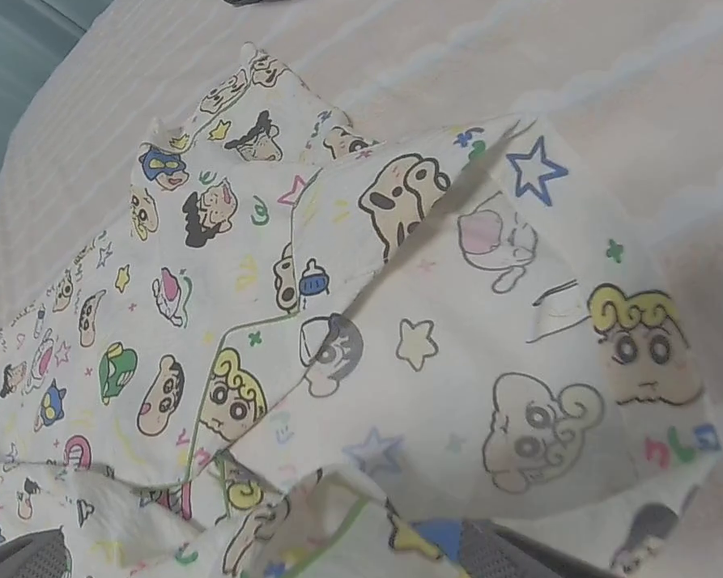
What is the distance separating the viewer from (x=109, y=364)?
0.884 ft

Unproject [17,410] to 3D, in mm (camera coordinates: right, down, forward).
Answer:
(-364, 128, 337)

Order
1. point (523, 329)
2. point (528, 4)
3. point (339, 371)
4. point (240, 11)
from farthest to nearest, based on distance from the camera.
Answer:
point (240, 11), point (528, 4), point (339, 371), point (523, 329)

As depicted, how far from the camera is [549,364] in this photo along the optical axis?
15.4 centimetres

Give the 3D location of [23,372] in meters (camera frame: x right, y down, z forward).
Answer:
(-0.372, 0.090, 0.361)

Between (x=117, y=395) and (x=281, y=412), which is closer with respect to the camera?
(x=281, y=412)

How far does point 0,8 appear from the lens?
855mm

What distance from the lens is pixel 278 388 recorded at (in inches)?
7.81

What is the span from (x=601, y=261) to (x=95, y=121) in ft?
2.111

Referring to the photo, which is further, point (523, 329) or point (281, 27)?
point (281, 27)

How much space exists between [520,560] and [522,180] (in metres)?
0.137

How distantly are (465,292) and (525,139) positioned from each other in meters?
0.066

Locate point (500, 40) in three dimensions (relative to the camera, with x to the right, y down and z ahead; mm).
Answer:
(83, -137, 221)

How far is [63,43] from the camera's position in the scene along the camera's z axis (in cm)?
104.8

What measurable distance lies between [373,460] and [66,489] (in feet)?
0.752

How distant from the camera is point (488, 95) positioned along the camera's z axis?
21.1cm

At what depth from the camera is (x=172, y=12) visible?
0.528 meters

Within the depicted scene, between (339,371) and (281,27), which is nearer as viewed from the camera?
(339,371)

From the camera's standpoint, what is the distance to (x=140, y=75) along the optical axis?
0.485m

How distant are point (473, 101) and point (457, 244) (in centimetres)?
8.3

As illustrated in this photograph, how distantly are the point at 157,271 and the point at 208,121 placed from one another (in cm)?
13.6

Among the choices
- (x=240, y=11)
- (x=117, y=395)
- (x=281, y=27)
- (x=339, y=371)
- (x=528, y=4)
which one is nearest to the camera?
(x=339, y=371)

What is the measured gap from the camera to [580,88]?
19.0cm
